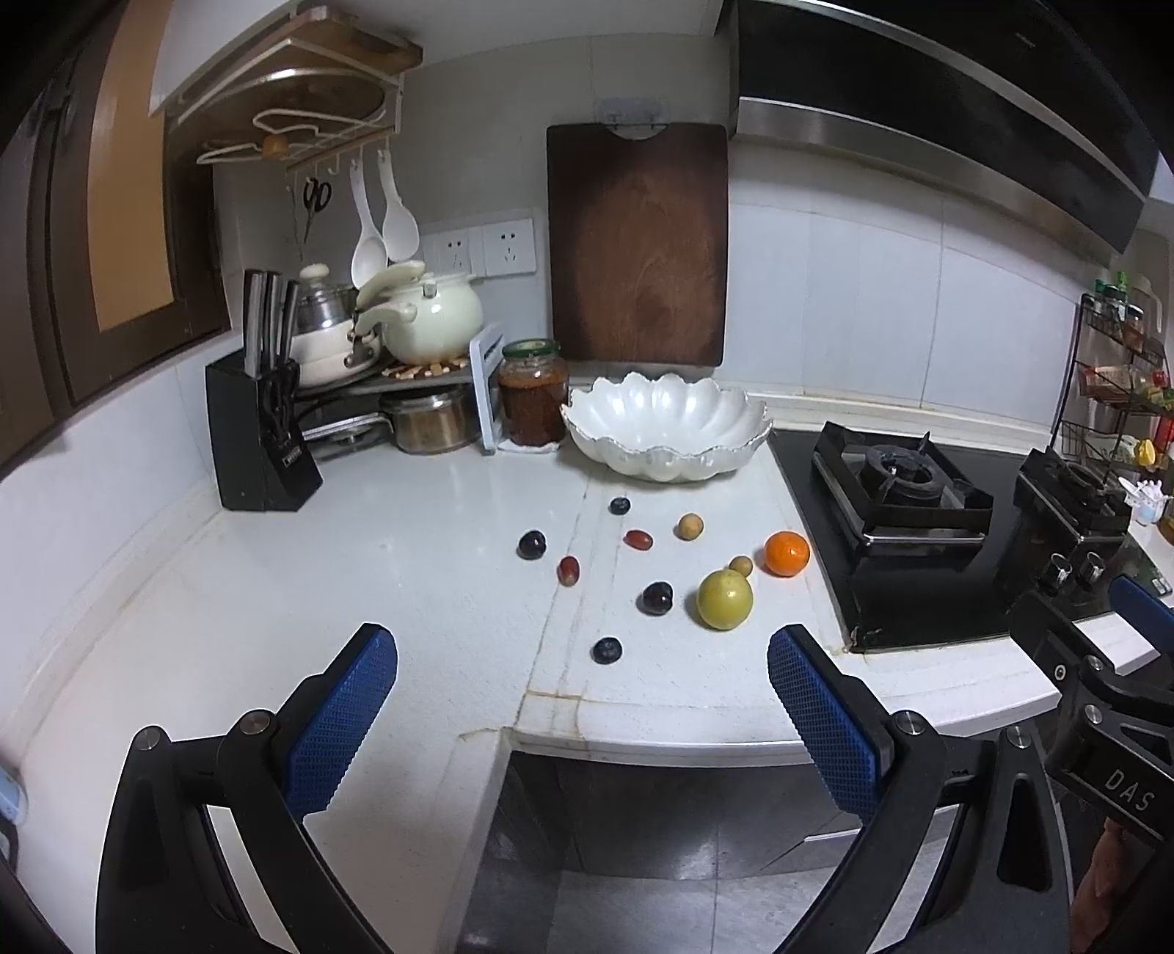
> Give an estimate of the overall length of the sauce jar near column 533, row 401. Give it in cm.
15.7 cm
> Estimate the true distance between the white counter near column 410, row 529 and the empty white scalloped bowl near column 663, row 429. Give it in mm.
395 mm
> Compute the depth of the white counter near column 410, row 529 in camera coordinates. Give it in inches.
19.4 in
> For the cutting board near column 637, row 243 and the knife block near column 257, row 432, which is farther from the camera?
The cutting board
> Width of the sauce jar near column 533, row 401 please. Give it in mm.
96 mm
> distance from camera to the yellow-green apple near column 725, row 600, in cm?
33.3 cm
